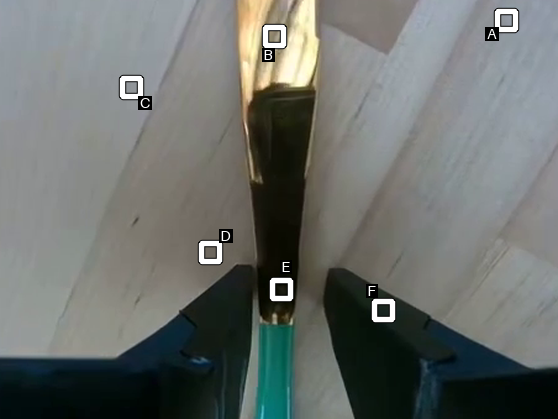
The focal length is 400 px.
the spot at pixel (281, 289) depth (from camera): 89 mm
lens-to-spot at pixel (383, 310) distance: 77 mm
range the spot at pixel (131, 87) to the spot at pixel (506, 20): 75 mm
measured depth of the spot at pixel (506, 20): 81 mm
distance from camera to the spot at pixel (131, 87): 83 mm
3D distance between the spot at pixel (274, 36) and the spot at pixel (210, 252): 47 mm
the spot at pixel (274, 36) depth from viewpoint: 78 mm
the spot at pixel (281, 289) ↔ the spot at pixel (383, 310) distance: 23 mm
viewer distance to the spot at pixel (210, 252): 90 mm
